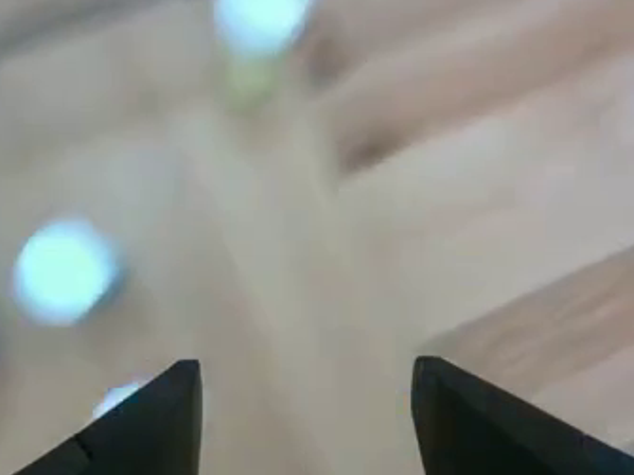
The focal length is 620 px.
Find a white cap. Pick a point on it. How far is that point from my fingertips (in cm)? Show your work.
Where the fingertips would meet: pixel (307, 387), depth ≈ 11.0 cm
White cap: pixel (65, 273), depth ≈ 18.0 cm
Forward = object depth - fingertip depth = 18.0 - 11.0 = 7.0 cm
Right of the fingertips ≈ -6.4 cm
Down from the fingertips ≈ -2.1 cm
Straight-line distance = √(forward² + right² + down²) = √(7.0² + (-6.4)² + (-2.1)²) = 9.7 cm
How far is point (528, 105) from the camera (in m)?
0.304
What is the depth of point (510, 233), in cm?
30.3
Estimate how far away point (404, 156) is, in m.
0.299
